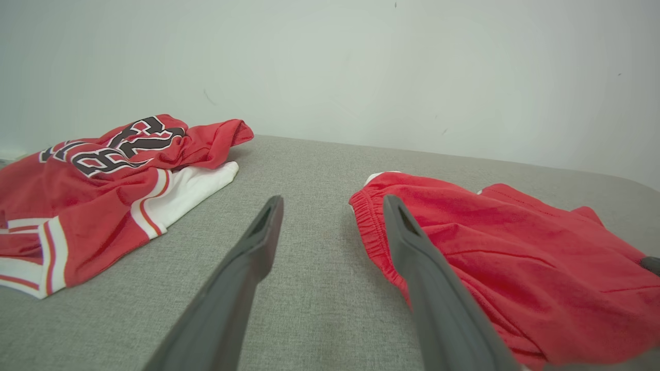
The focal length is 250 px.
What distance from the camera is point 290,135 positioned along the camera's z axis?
1.949 feet

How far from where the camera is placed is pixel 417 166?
1.191ft

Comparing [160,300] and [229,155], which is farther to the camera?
[229,155]

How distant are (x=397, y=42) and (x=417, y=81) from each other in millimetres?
89

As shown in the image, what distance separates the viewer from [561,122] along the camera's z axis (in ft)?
1.870

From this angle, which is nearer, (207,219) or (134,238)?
(134,238)

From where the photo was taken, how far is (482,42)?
0.500 metres

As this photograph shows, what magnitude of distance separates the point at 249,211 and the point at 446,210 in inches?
6.96

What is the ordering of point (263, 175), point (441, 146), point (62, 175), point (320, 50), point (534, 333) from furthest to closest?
point (441, 146), point (320, 50), point (263, 175), point (62, 175), point (534, 333)

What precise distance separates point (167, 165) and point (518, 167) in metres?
0.495

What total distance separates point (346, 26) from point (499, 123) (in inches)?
16.05

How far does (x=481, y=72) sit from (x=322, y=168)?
1.449ft

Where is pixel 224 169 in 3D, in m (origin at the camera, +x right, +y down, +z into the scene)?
(-0.118, -0.011, 0.288)

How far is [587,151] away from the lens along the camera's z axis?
0.599m

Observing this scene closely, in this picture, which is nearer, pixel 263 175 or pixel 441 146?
pixel 263 175

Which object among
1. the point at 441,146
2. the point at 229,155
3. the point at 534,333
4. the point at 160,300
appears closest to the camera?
the point at 534,333

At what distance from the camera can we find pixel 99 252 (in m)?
0.186

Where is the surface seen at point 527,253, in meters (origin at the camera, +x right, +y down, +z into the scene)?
(0.123, 0.046, 0.152)

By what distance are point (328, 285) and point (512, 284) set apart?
118 millimetres

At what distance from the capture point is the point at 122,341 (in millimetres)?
146

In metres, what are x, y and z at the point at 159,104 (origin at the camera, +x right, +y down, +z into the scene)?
(-0.382, -0.169, 0.565)

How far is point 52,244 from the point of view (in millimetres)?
173

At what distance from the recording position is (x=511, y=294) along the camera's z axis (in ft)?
0.469
